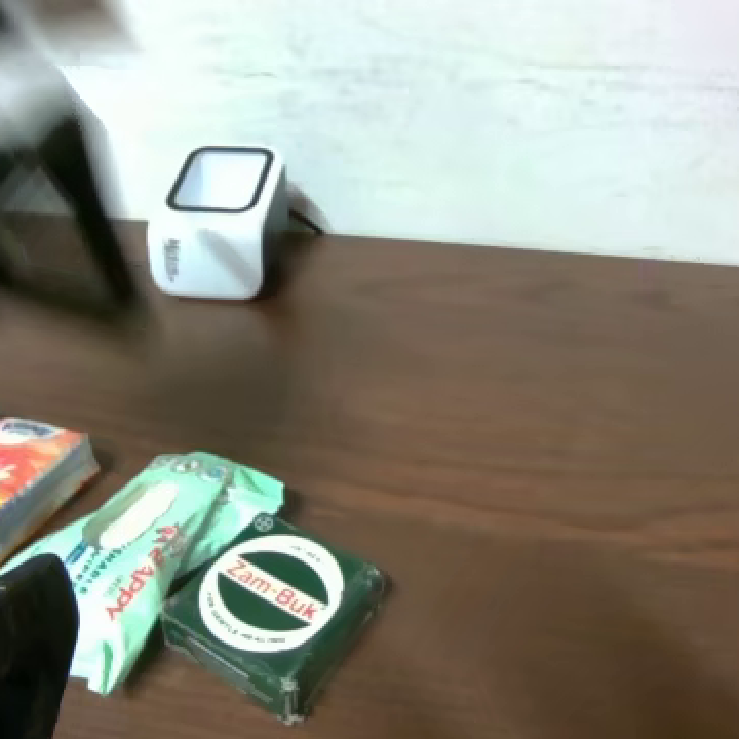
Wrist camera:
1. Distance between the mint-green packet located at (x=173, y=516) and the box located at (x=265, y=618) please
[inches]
2.5in.
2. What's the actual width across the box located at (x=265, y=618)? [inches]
2.5in.
